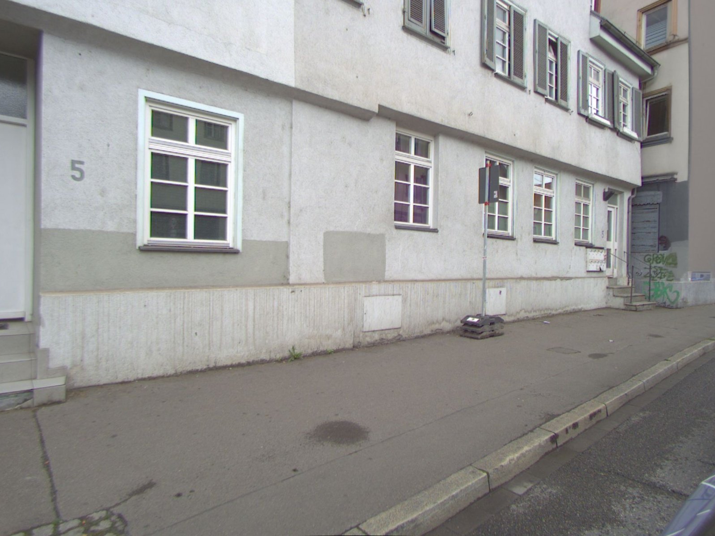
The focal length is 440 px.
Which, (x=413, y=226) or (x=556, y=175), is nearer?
(x=413, y=226)

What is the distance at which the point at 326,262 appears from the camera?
643 cm

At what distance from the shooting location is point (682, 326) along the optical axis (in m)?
9.25

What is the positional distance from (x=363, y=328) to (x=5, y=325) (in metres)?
4.34

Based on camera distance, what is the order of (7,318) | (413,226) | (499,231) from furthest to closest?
1. (499,231)
2. (413,226)
3. (7,318)

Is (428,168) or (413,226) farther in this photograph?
(428,168)

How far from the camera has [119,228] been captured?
4749mm

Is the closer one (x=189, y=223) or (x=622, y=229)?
(x=189, y=223)

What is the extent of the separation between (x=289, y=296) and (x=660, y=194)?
516 inches

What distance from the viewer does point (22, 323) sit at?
16.0ft

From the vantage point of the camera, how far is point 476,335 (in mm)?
7623

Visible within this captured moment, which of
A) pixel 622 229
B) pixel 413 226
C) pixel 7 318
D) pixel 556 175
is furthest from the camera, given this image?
pixel 622 229

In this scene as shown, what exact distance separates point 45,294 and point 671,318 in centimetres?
1211

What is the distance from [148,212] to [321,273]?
2.40 metres

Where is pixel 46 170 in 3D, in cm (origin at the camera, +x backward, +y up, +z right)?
(-435, 92, -305)

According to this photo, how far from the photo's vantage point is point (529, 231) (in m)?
9.97

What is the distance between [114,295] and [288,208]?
239 centimetres

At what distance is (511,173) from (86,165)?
804cm

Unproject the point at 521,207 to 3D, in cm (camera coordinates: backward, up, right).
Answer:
(-976, 130, 362)

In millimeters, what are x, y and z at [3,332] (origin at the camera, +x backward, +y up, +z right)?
(-4581, -640, -3630)

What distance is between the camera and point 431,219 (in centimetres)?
805

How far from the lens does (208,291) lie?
5212 mm

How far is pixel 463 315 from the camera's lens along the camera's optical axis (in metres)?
8.28
